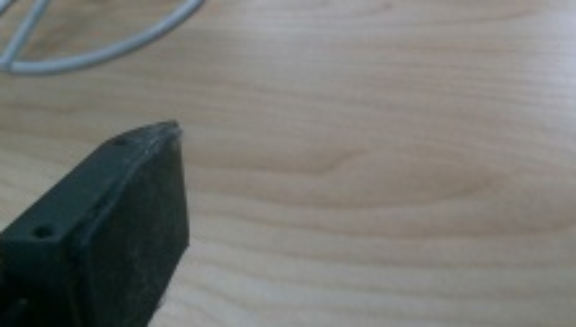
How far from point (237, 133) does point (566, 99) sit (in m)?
0.13

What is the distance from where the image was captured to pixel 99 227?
7.3 cm

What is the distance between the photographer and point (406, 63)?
23.0 centimetres

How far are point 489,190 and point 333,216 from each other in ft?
0.17

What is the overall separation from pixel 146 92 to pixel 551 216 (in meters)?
0.18

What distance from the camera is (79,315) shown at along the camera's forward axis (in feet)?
0.23

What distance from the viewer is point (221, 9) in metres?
0.30

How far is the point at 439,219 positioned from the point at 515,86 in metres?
0.07

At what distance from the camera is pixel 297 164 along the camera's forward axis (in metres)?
0.21

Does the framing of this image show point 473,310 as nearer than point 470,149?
Yes

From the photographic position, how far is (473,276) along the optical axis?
0.521 ft

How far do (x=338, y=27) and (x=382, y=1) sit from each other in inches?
1.11

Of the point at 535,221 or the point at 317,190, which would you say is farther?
the point at 317,190

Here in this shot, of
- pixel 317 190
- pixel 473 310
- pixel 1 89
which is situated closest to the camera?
pixel 473 310

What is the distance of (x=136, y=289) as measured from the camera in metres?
0.08

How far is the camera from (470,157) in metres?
0.19

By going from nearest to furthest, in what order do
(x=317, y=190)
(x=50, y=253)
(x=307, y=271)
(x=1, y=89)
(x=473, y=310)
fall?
(x=50, y=253)
(x=473, y=310)
(x=307, y=271)
(x=317, y=190)
(x=1, y=89)

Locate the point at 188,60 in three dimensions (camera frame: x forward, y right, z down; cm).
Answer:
(26.9, -4.6, -4.8)

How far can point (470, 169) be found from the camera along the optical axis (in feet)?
0.61

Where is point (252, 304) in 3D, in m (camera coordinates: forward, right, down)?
(0.172, -0.010, 0.041)

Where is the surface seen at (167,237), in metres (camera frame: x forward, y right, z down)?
(0.094, -0.019, 0.012)

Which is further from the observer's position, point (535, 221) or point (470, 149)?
point (470, 149)

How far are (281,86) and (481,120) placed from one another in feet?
0.28
